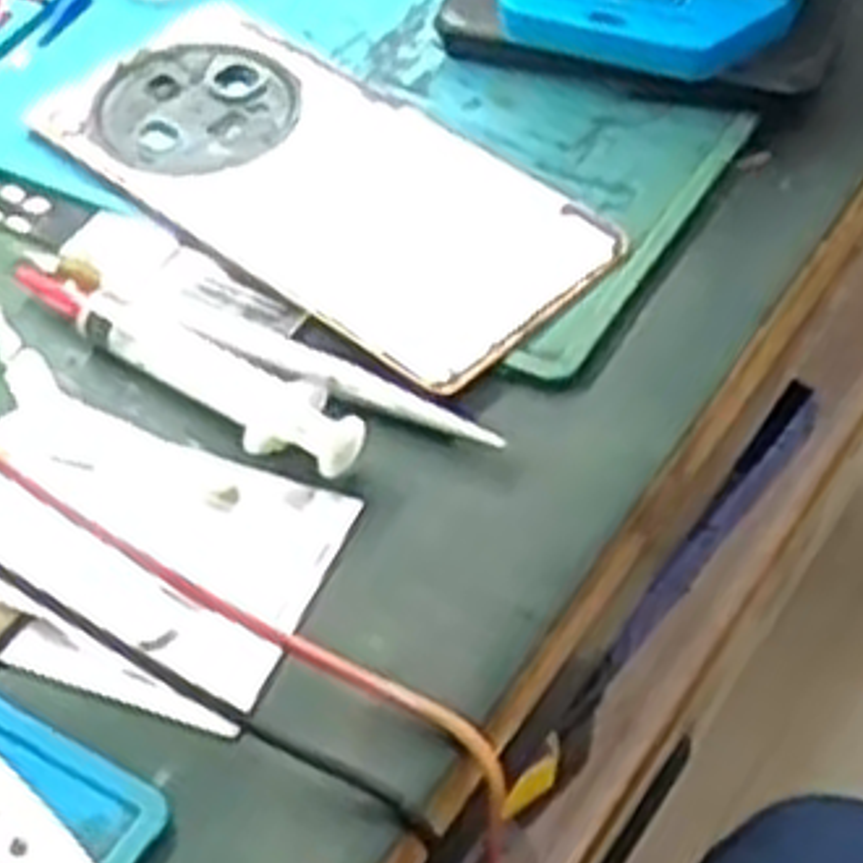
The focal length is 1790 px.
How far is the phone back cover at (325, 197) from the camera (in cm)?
47.7
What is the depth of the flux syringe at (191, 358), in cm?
43.4
